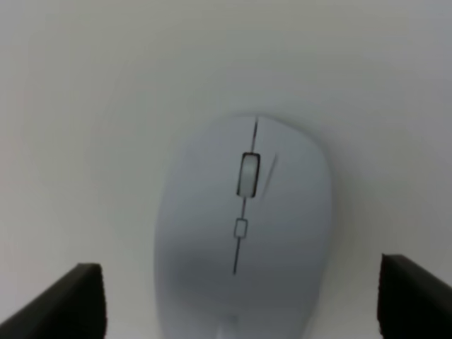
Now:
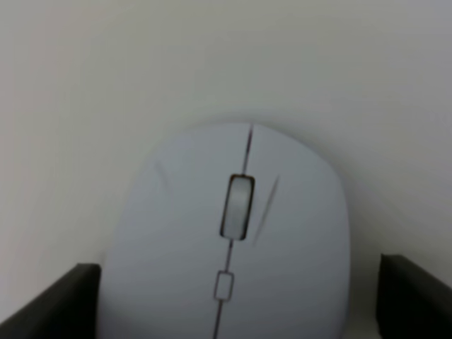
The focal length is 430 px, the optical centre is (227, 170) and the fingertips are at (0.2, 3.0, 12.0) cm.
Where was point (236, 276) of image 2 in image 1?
[249, 222]
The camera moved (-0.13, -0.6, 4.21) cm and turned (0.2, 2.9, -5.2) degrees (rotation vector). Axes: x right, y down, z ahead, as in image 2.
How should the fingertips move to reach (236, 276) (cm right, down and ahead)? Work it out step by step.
Same point in image 1: (249, 222)
Lens distortion: small
With the camera's turn undone = (249, 222) rotated by (-0.2, -2.9, 5.2) degrees = (222, 224)
Disparity in y = 224 - 276 = -52 px
Pixels from centre = 224 - 170 = 54 px
Depth = (focal length * move down - pixels from centre * move ahead) / disparity = (430 * (-0.6) - 54 * 4.21) / (-52) = (-258 - 227.34) / (-52) = -485.34 / (-52) = 9.3 cm
Right of the camera = (x - centre x) * depth / focal length = (236 - 227) * 9.3 / 430 = 0.2 cm
Down from the camera = (y - centre y) * depth / focal length = (276 - 170) * 9.3 / 430 = 2.3 cm
From the fingertips = (right, down, depth) - fingertips = (0.2, 2.3, 9.3) - (0.2, 3.0, 12.0) = (0.0, -0.7, -2.7) cm
Would closing now pinch that exact spot? maybe
